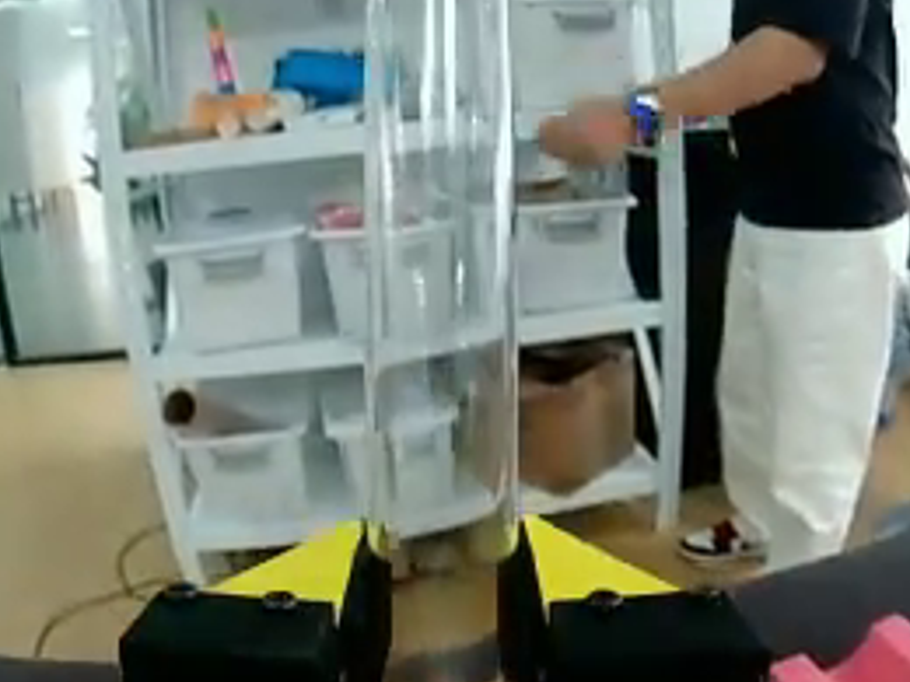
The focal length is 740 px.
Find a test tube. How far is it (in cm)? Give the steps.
Position in the image: (435, 36)
Opposite edges: (369, 416), (512, 416)
Size in pixels = 512 − 369 = 143 px
Actual size ≈ 1.9 cm
Depth = focal length × actual size / size in pixels = 740 × 1.9 / 143 = 9.8 cm
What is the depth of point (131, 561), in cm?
165.4
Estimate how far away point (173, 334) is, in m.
1.492
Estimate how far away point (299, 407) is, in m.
1.634
